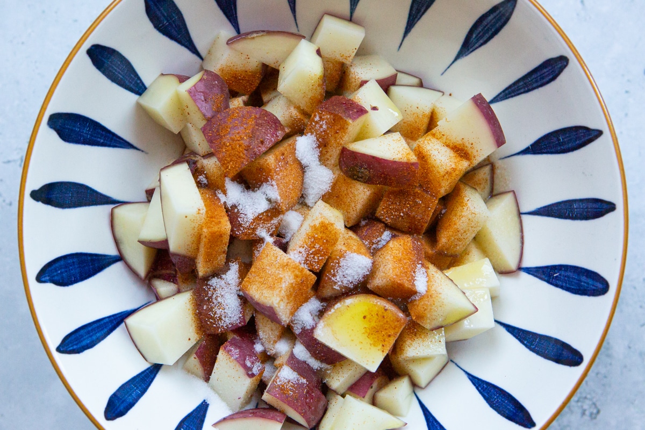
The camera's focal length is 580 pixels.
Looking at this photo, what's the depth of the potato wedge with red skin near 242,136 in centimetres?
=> The camera is 19.7 cm from the potato wedge with red skin near 242,136.
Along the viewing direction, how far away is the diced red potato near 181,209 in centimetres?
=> I'd say 19.4 cm.
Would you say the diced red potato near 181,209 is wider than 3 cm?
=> Nope.
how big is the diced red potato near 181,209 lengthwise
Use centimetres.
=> Approximately 3.2 cm.
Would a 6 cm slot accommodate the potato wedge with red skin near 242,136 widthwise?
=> Yep.
